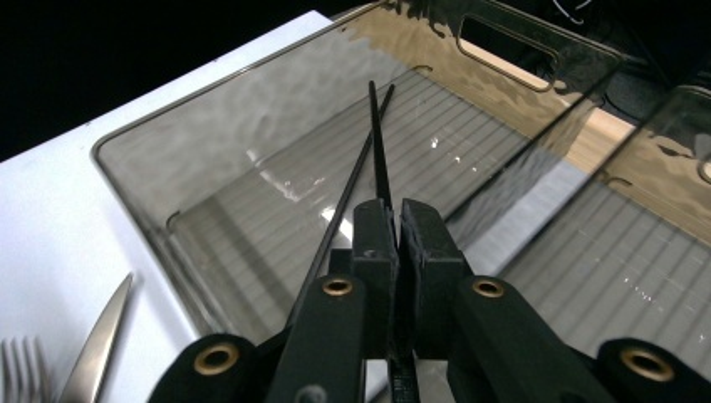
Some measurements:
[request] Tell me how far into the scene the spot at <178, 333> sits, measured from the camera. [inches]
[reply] about 8 inches
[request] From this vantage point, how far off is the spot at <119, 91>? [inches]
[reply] about 18 inches
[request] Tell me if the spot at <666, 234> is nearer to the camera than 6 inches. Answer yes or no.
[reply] no
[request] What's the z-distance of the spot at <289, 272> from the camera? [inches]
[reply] about 9 inches
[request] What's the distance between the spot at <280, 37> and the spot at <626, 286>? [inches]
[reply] about 14 inches
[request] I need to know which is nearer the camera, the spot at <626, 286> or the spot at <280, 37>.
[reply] the spot at <626, 286>
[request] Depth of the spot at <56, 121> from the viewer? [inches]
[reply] about 17 inches
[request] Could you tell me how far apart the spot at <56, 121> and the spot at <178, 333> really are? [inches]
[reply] about 14 inches
